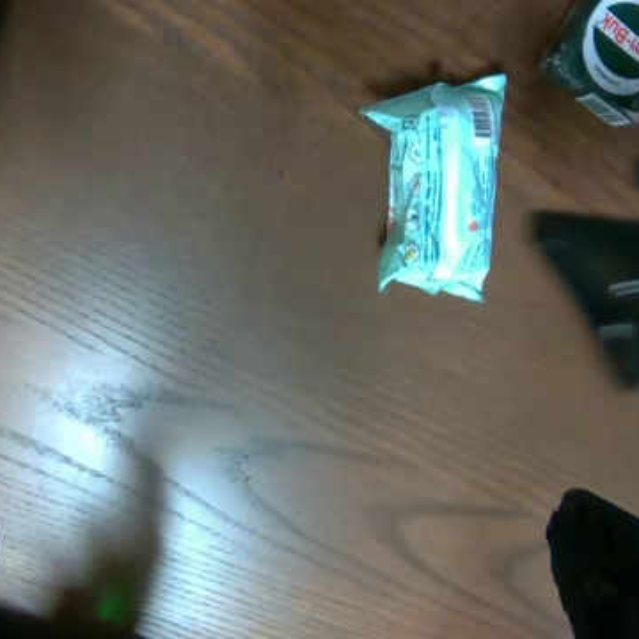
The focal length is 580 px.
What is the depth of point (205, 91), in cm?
32.0
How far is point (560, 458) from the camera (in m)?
0.389
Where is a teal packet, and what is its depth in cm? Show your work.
Position in the image: (442, 121)
Edge pixels: (417, 285), (434, 85)
Apparent size = sqrt((434 - 417)^2 + (285 - 85)^2) = 201 px
Actual size ≈ 10.6 cm
Distance from the camera = focal length * actual size / apparent size = 580 * 10.6 / 201 = 30.6 cm
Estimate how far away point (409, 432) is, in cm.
37.6
